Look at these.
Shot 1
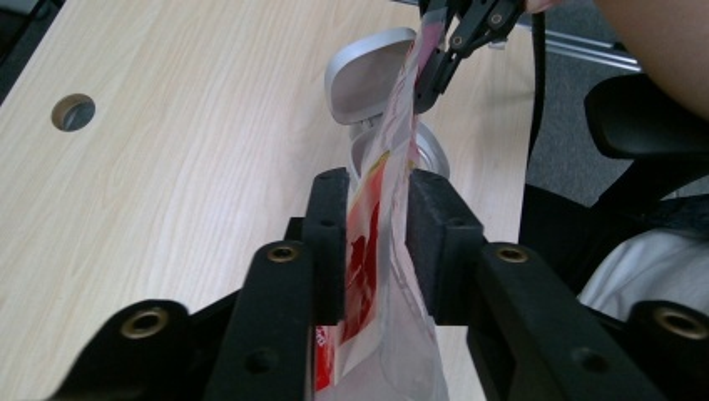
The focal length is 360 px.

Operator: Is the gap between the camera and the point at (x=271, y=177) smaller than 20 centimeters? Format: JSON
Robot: {"result": false}
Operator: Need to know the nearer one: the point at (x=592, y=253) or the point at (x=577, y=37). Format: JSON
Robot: {"result": "point at (x=592, y=253)"}
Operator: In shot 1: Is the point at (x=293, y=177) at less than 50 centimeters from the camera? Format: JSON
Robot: {"result": true}
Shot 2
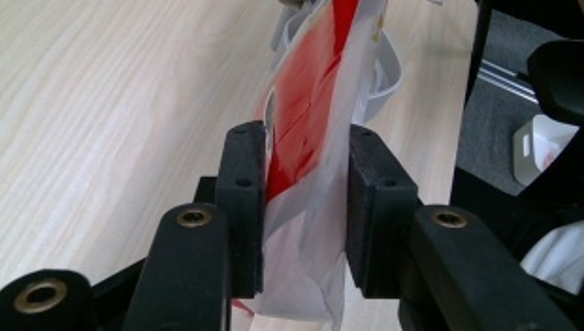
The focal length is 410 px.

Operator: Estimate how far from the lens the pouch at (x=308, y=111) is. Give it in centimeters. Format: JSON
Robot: {"result_cm": 10.2}
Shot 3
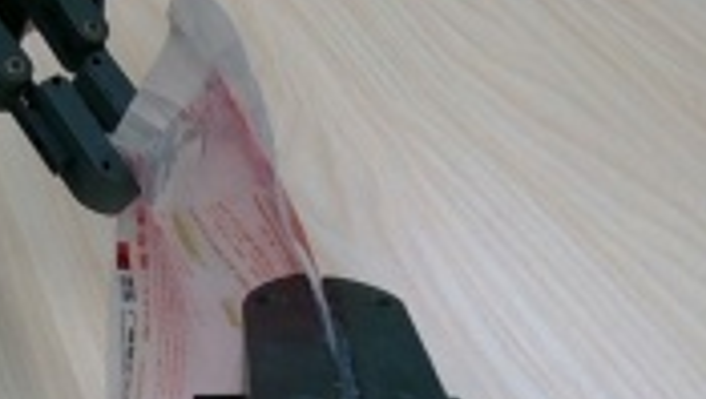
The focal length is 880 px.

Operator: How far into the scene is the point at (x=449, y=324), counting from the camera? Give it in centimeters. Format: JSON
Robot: {"result_cm": 35.6}
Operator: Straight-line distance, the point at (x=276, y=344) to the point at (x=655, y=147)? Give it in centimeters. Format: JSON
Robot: {"result_cm": 35.8}
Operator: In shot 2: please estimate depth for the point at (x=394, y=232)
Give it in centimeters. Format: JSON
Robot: {"result_cm": 8.6}
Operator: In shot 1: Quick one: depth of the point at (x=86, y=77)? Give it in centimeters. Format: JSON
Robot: {"result_cm": 42.8}
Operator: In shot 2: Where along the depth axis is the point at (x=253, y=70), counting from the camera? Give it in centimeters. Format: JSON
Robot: {"result_cm": 37.2}
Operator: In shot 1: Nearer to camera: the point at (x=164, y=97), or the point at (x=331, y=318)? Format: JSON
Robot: {"result": "point at (x=331, y=318)"}
